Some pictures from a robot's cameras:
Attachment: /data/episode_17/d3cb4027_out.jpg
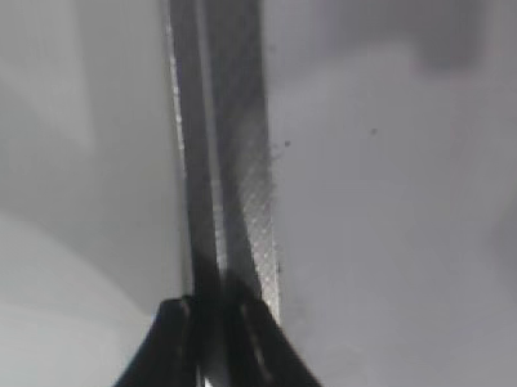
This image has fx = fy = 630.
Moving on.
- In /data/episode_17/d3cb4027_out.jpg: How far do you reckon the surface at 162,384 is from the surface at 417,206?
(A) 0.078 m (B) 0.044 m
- A
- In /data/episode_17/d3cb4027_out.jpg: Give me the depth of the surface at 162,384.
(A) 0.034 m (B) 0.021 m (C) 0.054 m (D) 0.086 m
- D
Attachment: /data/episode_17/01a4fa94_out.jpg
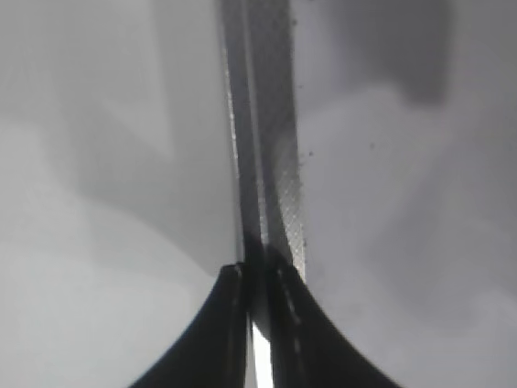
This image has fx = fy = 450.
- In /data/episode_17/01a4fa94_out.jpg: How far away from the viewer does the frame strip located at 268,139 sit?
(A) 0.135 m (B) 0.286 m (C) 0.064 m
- A
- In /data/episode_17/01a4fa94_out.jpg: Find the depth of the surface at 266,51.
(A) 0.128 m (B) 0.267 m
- A
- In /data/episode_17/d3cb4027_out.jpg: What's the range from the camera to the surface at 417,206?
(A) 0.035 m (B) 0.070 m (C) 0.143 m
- C
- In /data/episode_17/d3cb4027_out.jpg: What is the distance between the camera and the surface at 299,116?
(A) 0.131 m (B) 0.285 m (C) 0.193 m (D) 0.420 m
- A
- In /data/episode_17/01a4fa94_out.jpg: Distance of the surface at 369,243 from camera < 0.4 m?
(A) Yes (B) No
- A
